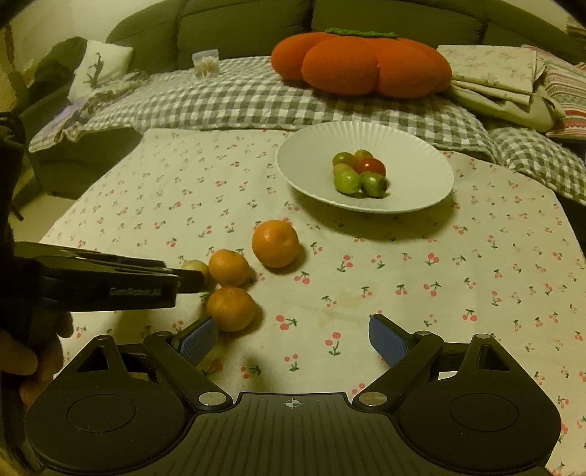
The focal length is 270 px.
The orange fruit located at (275, 242) is roughly 41 millimetres across.
Of the orange fruit located at (275, 242) and the orange pumpkin cushion located at (401, 68), the one sitting further away is the orange pumpkin cushion.
